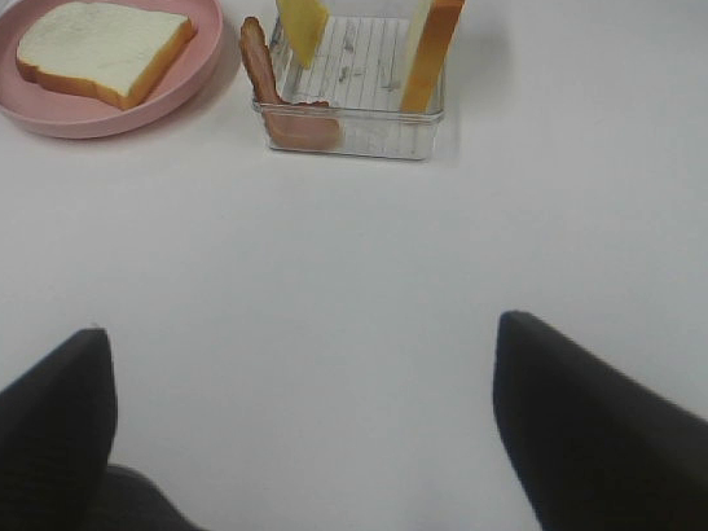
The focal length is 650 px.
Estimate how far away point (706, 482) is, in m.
0.066
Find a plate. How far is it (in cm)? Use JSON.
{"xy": [48, 113], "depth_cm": 51.6}
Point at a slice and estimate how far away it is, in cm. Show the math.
Pixel: (102, 51)
Opposite edges: (21, 40), (169, 64)
Apparent span = √((169 - 21)² + (64 - 40)²) = 150 px
Real span ≈ 12.7 cm
Distance = focal length · real span / apparent span = 650 · 12.7 / 150 = 55.0 cm
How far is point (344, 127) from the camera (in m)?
0.449
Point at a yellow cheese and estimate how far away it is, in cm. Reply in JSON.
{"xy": [303, 16], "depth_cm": 54.1}
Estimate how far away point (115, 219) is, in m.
0.451
